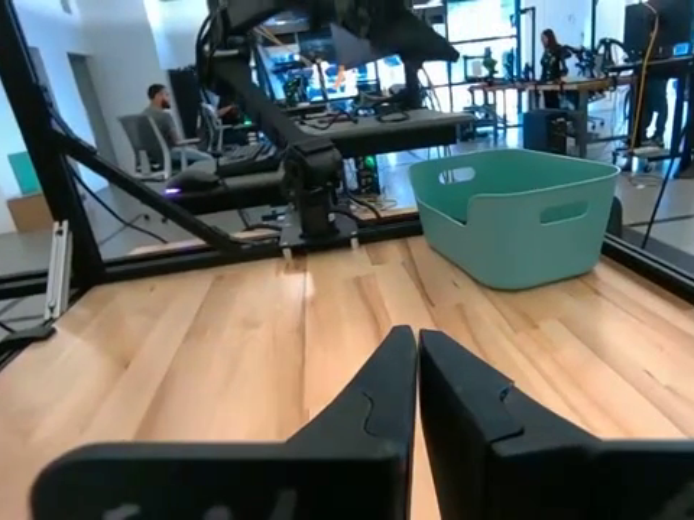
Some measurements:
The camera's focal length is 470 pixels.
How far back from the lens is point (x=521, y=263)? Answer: Around 49.9 centimeters.
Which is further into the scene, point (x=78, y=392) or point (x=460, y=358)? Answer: Point (x=78, y=392).
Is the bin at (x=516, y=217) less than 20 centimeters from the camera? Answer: No.
